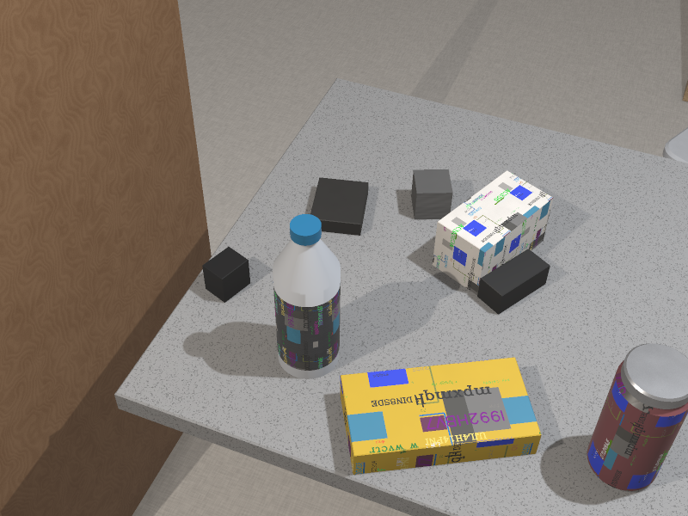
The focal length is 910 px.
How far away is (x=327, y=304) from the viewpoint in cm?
89.9

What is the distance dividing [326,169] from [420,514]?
50.4 cm

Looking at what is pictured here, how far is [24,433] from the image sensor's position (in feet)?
4.345

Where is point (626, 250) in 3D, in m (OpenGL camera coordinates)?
(0.348, 0.009, -1.116)

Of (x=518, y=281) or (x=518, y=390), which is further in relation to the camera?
(x=518, y=281)

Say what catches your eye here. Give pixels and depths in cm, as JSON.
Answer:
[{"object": "block", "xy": [431, 193], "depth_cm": 112.0}, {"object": "box", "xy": [491, 230], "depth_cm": 103.3}, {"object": "jar", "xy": [640, 417], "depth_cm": 79.8}]

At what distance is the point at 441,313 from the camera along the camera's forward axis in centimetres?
104.2

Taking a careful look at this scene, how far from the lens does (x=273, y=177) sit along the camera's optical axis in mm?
1203

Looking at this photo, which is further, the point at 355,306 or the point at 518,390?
the point at 355,306

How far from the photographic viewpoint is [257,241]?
1120 mm

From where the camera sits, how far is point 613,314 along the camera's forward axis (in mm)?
1044

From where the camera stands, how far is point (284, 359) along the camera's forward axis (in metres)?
0.967

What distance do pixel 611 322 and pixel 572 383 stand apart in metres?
0.105

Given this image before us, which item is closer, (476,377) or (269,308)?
(476,377)

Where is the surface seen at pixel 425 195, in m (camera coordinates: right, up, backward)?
(0.100, 0.077, -1.121)

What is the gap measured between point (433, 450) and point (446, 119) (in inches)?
22.43

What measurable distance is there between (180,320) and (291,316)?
18.3 cm

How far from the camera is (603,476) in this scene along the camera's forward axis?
2.890 feet
